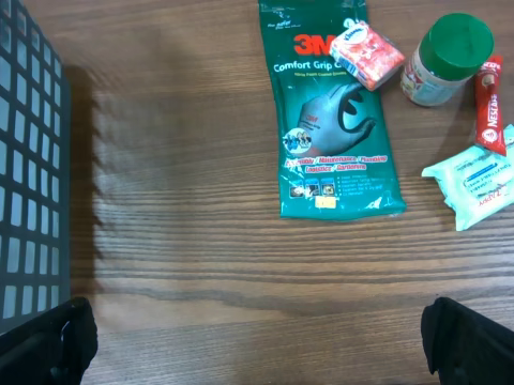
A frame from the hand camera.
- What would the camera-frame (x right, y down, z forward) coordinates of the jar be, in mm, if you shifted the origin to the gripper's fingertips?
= (192, -179, 251)
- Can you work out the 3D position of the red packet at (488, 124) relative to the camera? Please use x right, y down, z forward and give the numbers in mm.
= (246, -76, 378)
